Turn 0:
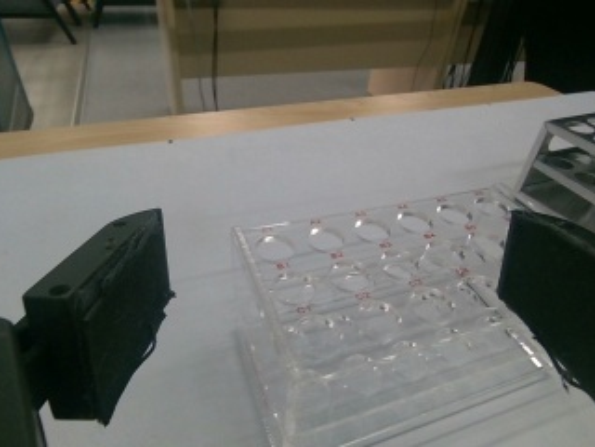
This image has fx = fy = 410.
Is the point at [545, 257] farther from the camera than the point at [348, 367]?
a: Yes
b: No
b
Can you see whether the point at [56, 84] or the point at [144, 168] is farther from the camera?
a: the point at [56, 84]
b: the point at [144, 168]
a
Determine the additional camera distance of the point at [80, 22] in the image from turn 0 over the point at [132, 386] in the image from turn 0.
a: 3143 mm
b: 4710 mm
a
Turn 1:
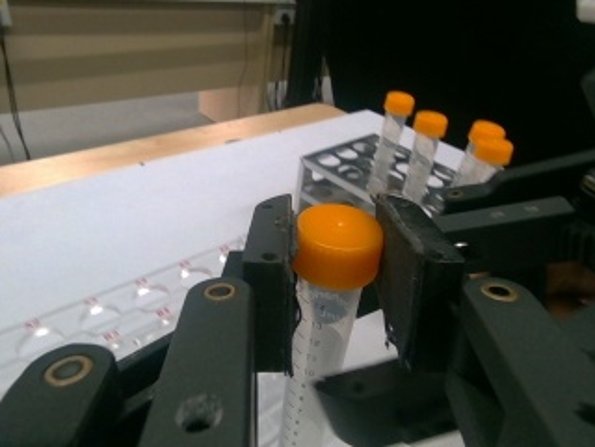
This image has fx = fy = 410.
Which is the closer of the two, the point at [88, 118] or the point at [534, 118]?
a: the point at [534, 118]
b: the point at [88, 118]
a
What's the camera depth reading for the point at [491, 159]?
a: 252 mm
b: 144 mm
a
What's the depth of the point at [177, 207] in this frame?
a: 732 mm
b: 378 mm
b
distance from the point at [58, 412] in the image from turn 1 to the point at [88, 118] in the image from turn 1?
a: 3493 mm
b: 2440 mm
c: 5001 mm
b
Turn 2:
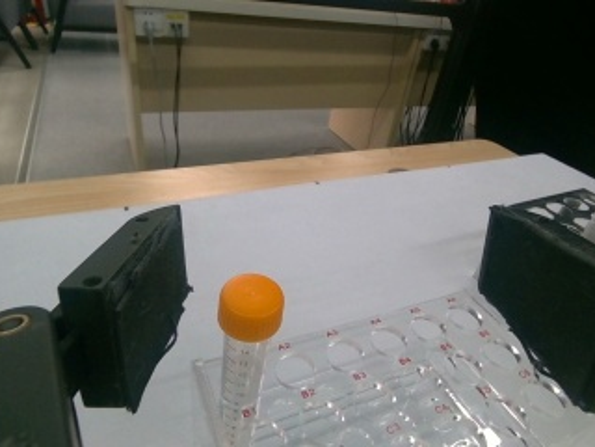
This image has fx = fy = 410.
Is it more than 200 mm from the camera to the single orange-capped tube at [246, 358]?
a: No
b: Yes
a
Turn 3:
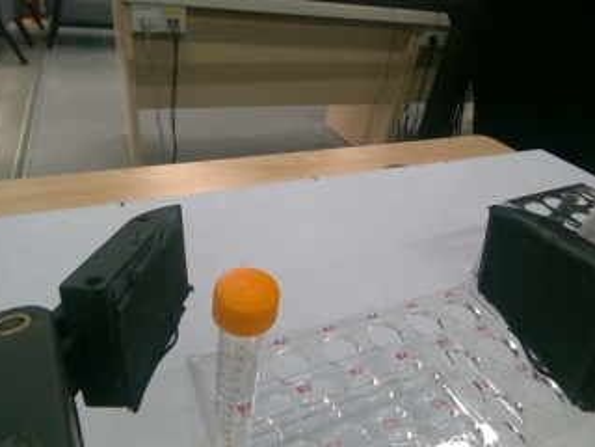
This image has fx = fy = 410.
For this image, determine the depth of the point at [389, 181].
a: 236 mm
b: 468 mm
b
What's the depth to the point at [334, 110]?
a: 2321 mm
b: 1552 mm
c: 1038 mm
a
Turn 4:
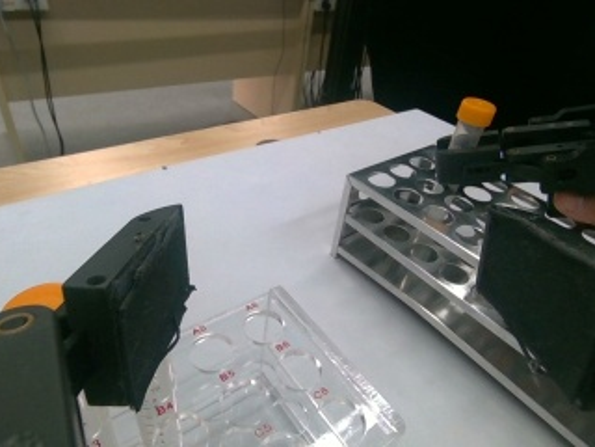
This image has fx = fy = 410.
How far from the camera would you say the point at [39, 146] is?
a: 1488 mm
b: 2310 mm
a
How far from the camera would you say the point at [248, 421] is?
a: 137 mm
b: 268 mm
a
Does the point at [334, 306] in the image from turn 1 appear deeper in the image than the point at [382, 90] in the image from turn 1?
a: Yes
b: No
b
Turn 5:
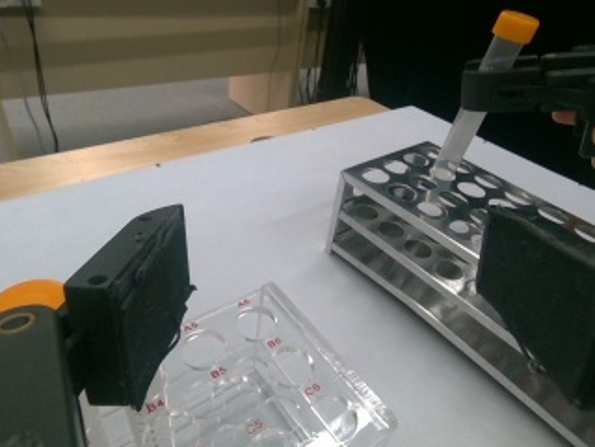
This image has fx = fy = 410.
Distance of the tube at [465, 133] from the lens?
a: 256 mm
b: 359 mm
a
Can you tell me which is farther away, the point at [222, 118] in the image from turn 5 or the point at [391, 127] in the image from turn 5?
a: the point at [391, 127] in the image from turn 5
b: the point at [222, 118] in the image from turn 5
b
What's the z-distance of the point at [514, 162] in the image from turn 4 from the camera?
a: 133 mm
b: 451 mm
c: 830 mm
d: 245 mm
d
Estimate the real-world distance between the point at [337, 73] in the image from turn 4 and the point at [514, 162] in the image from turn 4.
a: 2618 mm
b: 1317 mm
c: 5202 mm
b
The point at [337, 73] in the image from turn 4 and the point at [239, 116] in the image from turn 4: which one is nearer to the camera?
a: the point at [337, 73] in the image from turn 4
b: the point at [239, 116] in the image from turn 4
a
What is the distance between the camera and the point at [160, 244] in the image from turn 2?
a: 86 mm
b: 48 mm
a
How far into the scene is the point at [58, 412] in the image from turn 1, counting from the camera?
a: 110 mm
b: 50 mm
b
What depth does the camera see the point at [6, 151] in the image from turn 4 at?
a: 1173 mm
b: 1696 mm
b
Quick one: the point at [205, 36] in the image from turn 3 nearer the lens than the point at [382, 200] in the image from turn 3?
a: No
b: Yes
a
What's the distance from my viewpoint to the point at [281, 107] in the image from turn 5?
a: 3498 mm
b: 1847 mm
b
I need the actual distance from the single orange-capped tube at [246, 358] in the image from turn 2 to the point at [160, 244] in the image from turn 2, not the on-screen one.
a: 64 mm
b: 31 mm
a
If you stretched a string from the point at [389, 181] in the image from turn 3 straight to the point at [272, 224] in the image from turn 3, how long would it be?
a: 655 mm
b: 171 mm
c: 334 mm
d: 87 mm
b
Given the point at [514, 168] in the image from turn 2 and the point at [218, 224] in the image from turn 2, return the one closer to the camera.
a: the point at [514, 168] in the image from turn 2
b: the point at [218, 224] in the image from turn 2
b
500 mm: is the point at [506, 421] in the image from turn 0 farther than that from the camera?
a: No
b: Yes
a
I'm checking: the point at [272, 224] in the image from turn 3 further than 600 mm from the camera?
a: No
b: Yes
a
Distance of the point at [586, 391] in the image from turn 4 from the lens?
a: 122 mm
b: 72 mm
b
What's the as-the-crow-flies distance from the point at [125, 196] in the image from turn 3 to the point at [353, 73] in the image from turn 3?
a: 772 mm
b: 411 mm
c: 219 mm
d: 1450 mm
d
